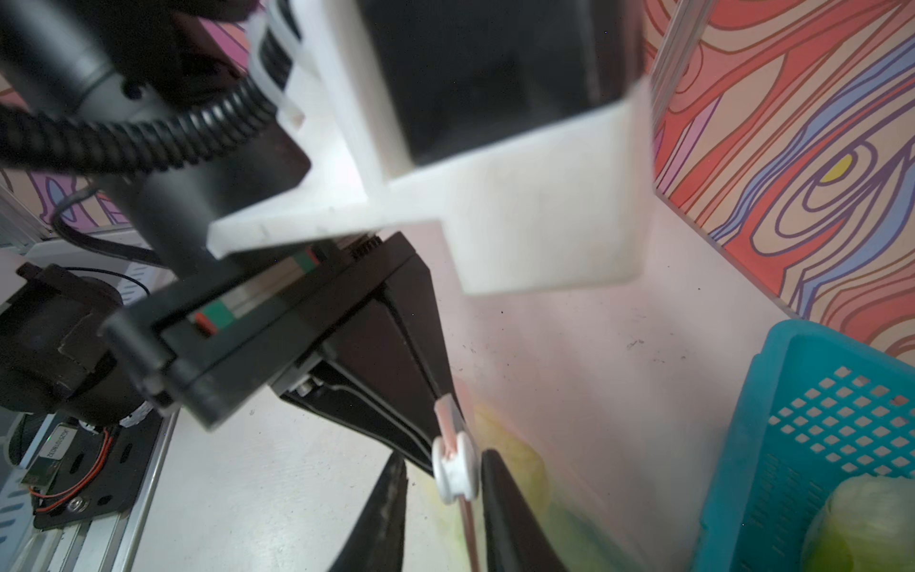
Relative to my gripper, is the blue basket seen at <802, 434> on the left or the right?

right

How far in front of the end effector tip, along its axis, is the blue basket seen at <802, 434>?

5.5 inches

